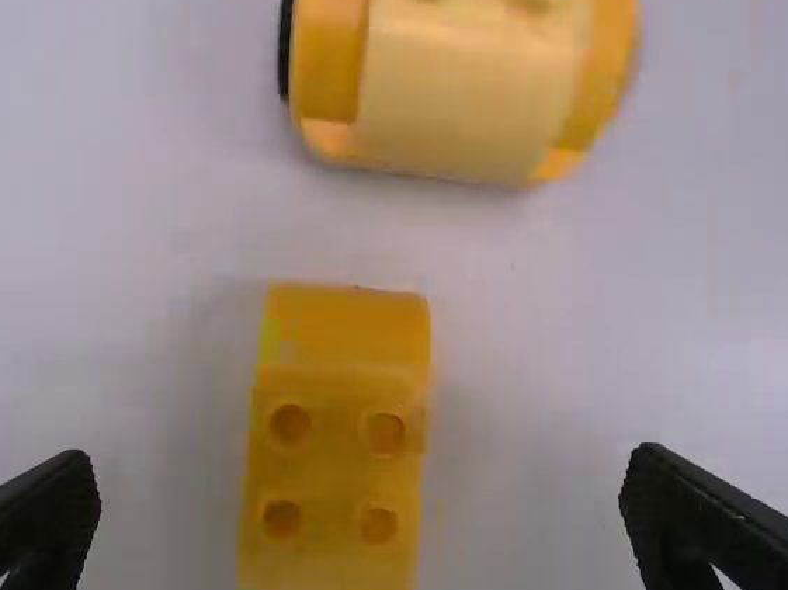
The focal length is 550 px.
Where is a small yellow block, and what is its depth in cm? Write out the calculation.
Position in the image: (329, 512)
Edge pixels: (248, 440), (420, 453)
Size in pixels = √((420 - 248)² + (453 - 440)²) = 172 px
Actual size ≈ 3.0 cm
Depth = focal length × actual size / size in pixels = 550 × 3.0 / 172 = 9.6 cm
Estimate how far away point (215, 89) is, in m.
0.12
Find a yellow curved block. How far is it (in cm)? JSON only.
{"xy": [482, 69], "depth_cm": 8.1}
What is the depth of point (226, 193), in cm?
11.6
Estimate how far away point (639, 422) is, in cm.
12.0
